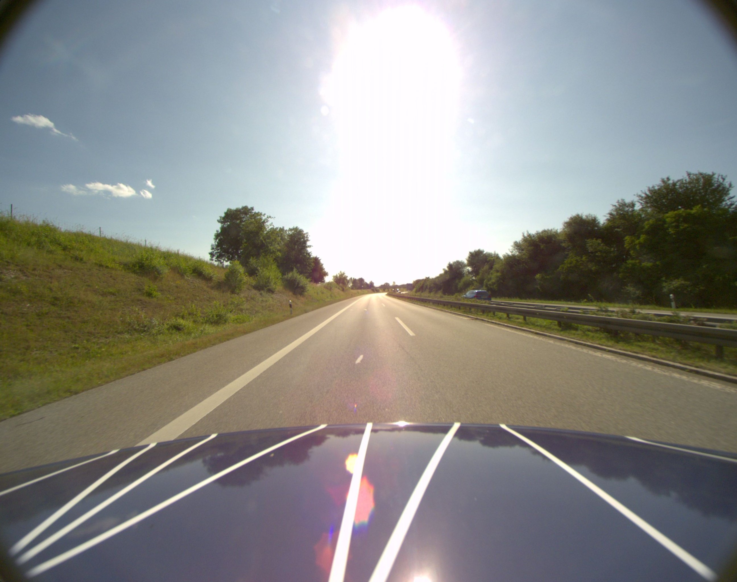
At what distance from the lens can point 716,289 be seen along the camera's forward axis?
1701 cm

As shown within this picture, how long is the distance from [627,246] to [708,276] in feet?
21.8

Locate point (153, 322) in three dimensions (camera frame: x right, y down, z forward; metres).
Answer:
(-8.93, 1.17, 10.70)

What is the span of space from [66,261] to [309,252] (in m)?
40.0

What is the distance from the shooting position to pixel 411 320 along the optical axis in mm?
13448

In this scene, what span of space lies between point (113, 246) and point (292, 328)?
13.4 meters

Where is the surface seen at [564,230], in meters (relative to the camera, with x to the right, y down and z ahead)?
(24.36, -7.96, 32.46)

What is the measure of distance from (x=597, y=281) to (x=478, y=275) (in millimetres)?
29428

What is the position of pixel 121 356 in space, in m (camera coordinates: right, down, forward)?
(-7.75, 1.94, 8.07)

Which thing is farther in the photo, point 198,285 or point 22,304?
point 198,285

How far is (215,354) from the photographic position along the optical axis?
7088mm

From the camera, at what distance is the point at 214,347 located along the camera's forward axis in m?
7.90

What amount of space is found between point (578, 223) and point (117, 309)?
134ft

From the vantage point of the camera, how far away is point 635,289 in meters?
21.6

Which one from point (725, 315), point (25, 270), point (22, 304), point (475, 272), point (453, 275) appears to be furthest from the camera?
point (453, 275)

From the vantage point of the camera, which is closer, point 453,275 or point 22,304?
point 22,304

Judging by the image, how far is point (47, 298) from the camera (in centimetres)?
872

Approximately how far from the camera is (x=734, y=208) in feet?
59.7

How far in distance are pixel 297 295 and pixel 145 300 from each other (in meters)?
23.2

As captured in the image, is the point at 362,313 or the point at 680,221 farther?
the point at 680,221

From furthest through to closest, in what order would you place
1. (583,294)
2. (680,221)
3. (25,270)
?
(583,294)
(680,221)
(25,270)

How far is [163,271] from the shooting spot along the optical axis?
15.6 metres

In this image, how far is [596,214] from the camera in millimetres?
29669
